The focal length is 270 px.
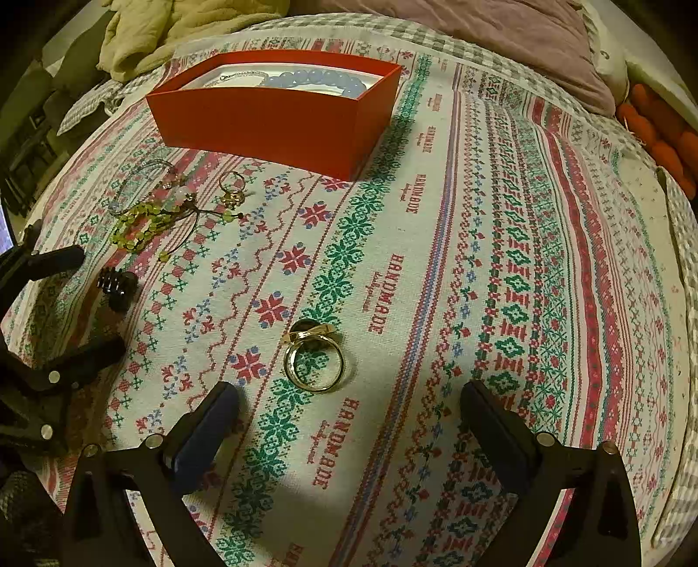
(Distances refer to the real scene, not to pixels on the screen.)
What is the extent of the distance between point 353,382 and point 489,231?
4.46 inches

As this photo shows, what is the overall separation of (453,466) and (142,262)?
0.196 metres

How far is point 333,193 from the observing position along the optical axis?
0.477 feet

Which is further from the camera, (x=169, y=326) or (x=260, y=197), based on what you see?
(x=260, y=197)

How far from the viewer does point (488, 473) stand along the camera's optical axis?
0.091 meters

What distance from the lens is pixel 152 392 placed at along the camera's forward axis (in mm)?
98

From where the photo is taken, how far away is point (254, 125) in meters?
0.130

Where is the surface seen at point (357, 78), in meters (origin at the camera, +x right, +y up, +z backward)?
(0.005, 0.167, -0.144)

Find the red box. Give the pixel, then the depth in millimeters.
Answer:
(279, 118), 121 millimeters

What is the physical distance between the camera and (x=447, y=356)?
0.112 meters

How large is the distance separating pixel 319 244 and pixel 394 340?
0.060 meters

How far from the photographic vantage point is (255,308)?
11.9cm

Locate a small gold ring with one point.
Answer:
[232, 188]

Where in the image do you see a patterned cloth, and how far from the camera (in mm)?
(436, 227), 137 mm

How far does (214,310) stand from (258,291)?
0.077 feet

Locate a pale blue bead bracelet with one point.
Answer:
(323, 81)

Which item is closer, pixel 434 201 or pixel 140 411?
pixel 140 411

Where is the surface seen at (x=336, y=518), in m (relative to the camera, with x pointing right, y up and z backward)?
(-0.006, -0.086, -0.084)

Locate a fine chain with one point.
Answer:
(247, 73)

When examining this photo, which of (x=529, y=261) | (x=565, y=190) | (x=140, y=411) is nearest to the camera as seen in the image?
(x=140, y=411)

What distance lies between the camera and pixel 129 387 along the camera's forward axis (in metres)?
0.096

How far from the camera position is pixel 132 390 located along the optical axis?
96 mm
